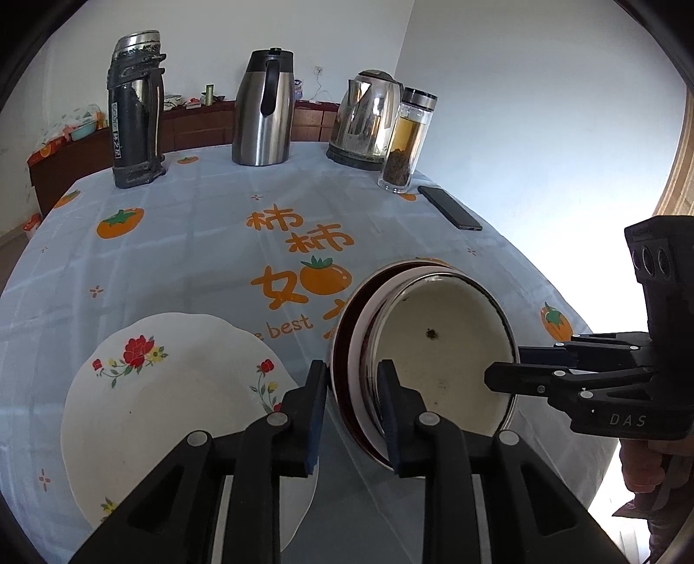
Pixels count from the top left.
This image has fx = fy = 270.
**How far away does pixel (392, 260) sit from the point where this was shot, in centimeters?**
32.9 centimeters

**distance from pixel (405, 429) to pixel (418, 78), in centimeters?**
267.1 centimeters

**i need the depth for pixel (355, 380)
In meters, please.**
0.107 meters

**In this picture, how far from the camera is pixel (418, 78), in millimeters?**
1724 millimeters

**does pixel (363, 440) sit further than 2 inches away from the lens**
yes

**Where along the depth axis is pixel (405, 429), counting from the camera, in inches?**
3.0 inches

